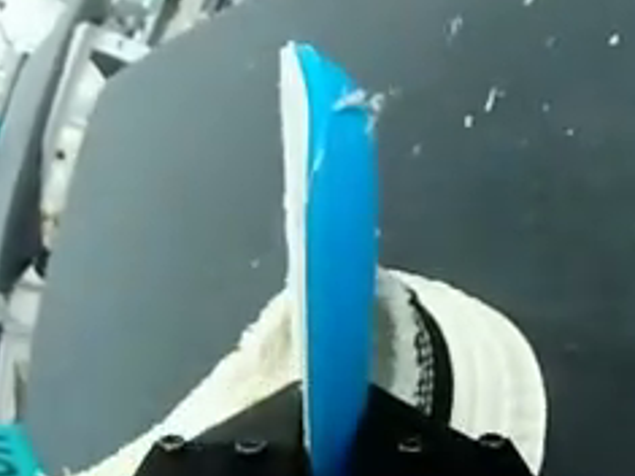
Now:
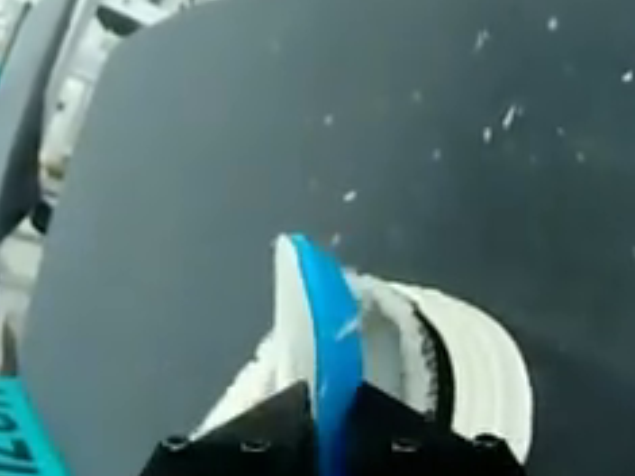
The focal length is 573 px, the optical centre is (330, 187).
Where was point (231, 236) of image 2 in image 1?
[218, 255]
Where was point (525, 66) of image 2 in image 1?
[504, 46]
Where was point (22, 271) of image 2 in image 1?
[27, 320]
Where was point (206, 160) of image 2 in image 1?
[189, 187]
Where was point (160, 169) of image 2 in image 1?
[147, 200]
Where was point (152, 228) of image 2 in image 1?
[140, 261]
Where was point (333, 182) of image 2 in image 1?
hidden
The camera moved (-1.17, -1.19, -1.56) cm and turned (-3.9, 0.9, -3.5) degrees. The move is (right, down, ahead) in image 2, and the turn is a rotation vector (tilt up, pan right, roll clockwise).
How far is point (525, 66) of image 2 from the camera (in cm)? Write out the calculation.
Same point in image 1: (504, 46)
Lens distortion: too large to triangulate
Depth ≈ 19.0 cm
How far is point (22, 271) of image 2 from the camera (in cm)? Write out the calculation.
Same point in image 1: (27, 320)
Lens distortion: too large to triangulate
Depth ≈ 120.0 cm
